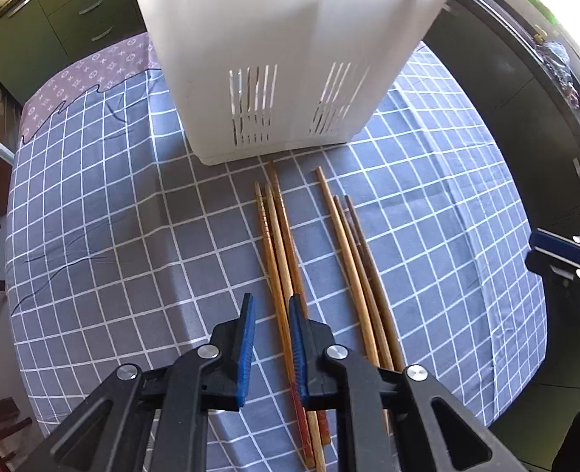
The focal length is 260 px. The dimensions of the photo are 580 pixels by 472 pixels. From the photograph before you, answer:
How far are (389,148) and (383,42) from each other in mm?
128

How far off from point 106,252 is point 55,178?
4.17 inches

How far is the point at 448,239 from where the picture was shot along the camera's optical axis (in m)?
0.207

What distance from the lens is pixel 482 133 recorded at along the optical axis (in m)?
0.255

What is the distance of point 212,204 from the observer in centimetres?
18.4

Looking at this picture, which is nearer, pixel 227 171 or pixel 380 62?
pixel 380 62

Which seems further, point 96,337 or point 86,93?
point 86,93

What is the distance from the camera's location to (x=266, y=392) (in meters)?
0.158

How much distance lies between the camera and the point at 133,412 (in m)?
0.050

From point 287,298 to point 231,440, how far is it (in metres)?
0.118

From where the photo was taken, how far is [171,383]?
0.061 m

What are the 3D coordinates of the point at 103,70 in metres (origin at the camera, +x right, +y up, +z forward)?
(-0.217, 0.200, 0.203)

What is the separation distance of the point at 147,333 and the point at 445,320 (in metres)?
0.238

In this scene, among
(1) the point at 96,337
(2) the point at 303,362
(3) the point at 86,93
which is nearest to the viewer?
(2) the point at 303,362

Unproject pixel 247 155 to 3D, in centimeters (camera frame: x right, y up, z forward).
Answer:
(-3.1, 6.0, 19.0)

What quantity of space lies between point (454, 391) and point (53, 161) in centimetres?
44.6

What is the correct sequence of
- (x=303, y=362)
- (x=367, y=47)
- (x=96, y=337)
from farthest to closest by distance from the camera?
(x=96, y=337), (x=367, y=47), (x=303, y=362)

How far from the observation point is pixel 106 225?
0.551 ft

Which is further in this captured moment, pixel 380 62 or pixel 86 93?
pixel 86 93

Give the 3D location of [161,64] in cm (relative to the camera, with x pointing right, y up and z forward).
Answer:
(-5.6, 7.7, 8.8)

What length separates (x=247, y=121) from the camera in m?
0.146

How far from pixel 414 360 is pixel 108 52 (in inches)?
18.52

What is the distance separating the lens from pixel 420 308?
188 millimetres
